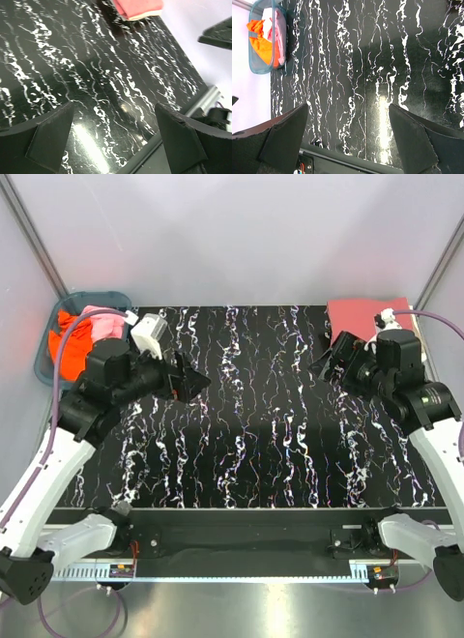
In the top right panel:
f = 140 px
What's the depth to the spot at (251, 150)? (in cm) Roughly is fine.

Roughly 6 cm from the viewpoint.

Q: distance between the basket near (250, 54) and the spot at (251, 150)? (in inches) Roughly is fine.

34 in or so.

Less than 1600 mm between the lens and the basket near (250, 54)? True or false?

true

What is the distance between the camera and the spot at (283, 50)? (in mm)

Close to 687 mm.

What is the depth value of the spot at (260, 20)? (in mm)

The spot at (260, 20) sits about 774 mm away.

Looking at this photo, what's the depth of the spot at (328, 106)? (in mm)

544 mm from the camera.

